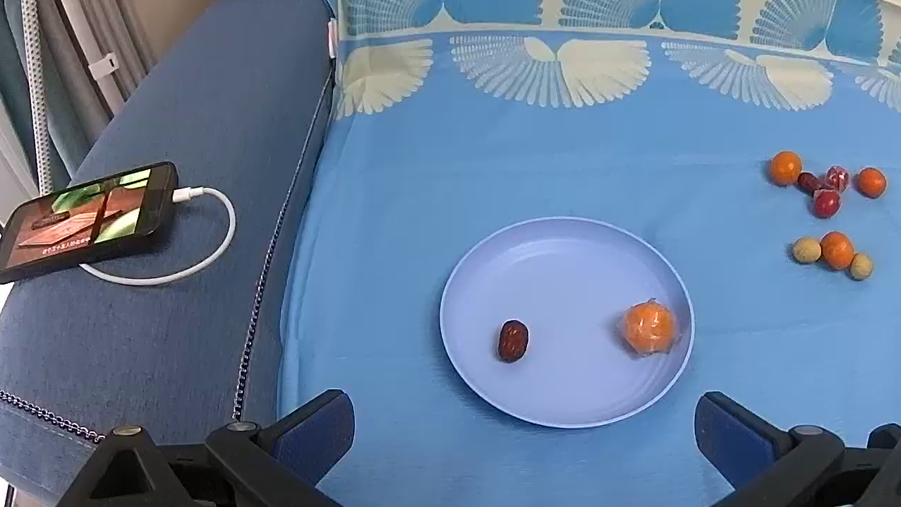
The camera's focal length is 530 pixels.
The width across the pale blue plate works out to 20.2 cm.
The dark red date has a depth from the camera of 39.7 cm.
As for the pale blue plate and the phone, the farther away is the pale blue plate.
